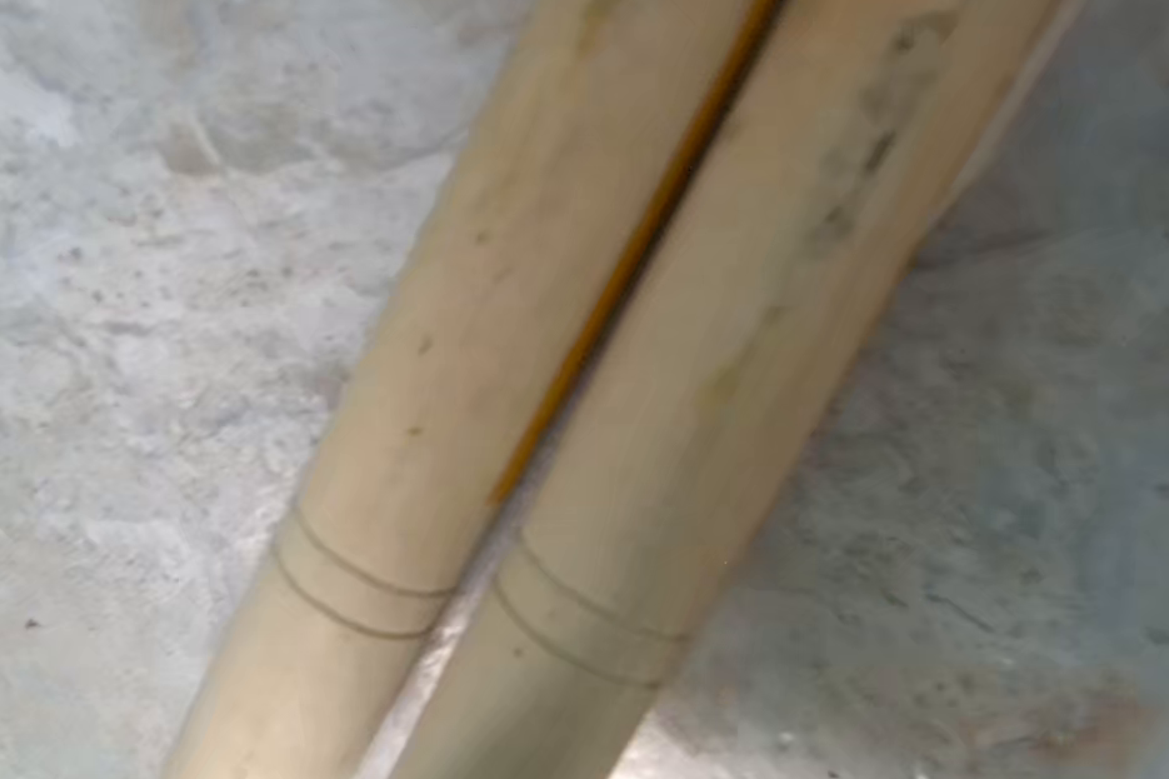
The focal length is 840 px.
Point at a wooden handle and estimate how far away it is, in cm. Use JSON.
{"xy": [895, 61], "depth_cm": 7.5}
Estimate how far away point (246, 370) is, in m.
0.120
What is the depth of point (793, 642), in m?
0.109
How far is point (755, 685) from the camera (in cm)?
11.2
